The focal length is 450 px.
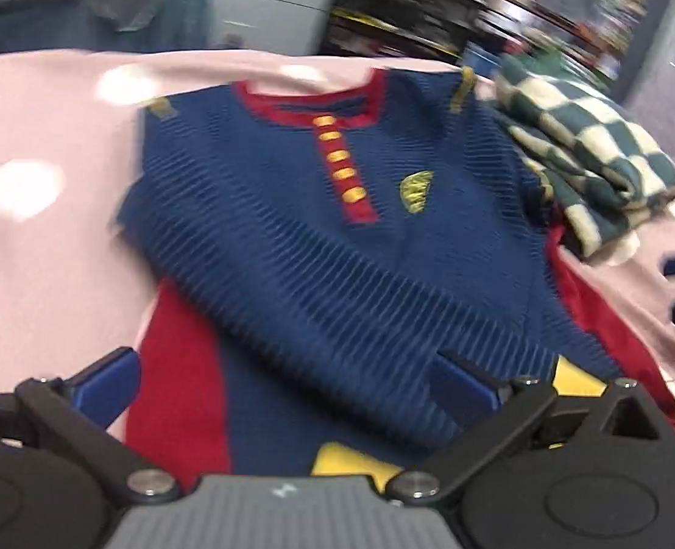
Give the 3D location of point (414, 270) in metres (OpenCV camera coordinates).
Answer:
(0.053, -0.002, 0.309)

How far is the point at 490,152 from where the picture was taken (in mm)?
403

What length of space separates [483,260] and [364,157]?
0.485 ft

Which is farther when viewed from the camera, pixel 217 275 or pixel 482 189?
pixel 482 189

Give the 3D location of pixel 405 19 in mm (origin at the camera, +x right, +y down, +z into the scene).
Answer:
(176, -594, 942)

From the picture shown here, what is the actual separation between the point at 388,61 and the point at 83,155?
0.48 m

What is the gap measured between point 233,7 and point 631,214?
56.07 inches

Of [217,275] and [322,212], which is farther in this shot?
[322,212]

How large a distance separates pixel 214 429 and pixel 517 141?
400 millimetres

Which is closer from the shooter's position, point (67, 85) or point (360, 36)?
point (67, 85)

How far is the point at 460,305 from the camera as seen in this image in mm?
276

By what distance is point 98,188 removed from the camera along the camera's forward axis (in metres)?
0.32

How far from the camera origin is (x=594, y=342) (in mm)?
290

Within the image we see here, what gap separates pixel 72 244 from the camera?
0.27 m

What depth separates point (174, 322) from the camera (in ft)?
0.74

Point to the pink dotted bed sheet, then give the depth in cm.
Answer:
(35,241), 26.4 cm

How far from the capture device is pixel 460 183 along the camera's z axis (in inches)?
15.15

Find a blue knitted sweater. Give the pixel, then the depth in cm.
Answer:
[339, 241], 30.9 cm

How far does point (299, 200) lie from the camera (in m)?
0.34
